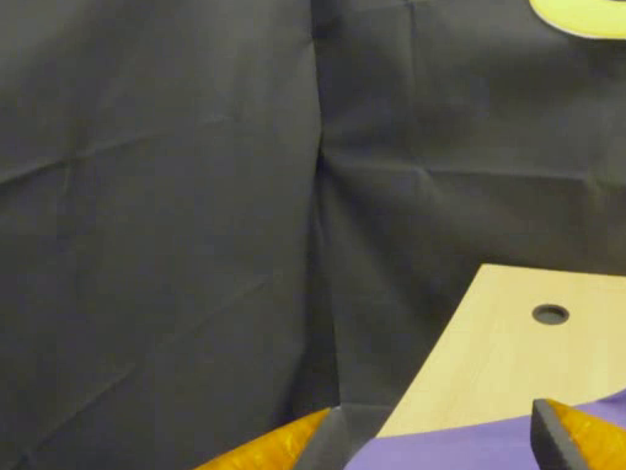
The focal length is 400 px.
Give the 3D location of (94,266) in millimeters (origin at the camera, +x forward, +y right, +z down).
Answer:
(587, -376, 56)

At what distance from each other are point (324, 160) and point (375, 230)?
23.0 cm

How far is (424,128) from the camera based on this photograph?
2.436 ft

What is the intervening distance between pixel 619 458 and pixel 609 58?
27.80 inches

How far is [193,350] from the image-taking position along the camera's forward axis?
73.5 centimetres

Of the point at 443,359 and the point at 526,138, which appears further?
the point at 526,138

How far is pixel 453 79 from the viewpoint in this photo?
670 millimetres

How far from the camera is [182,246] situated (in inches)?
28.47

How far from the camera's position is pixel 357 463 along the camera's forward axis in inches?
13.82

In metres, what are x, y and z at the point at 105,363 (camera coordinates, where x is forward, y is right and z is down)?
(0.584, -0.380, 0.240)

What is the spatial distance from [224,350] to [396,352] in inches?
18.73

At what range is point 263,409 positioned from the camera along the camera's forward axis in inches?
34.56

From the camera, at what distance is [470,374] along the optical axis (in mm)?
446

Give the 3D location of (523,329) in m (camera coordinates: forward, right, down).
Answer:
(0.504, 0.303, 0.162)

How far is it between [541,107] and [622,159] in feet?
0.60

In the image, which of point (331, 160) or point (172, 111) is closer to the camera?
point (172, 111)

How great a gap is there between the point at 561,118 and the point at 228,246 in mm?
702

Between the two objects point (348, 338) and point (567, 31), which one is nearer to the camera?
point (567, 31)

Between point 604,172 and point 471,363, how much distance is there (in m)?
0.44

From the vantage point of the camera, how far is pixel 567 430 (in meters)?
0.09

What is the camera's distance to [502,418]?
0.36m

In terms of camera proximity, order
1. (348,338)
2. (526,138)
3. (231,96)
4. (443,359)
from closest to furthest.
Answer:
1. (443,359)
2. (526,138)
3. (231,96)
4. (348,338)

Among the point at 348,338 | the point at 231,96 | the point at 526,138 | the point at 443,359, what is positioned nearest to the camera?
the point at 443,359
